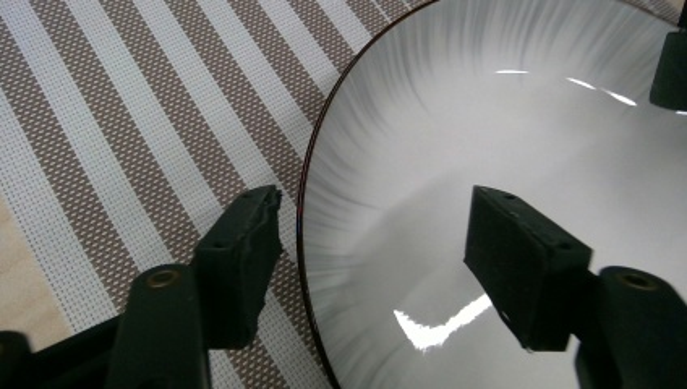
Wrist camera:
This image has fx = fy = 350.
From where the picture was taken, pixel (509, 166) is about 15 centimeters away.
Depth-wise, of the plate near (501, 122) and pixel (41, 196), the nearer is pixel (41, 196).
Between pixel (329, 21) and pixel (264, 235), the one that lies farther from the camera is pixel (329, 21).
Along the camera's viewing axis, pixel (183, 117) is 14 centimeters out.
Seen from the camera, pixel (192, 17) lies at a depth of 15 centimeters.
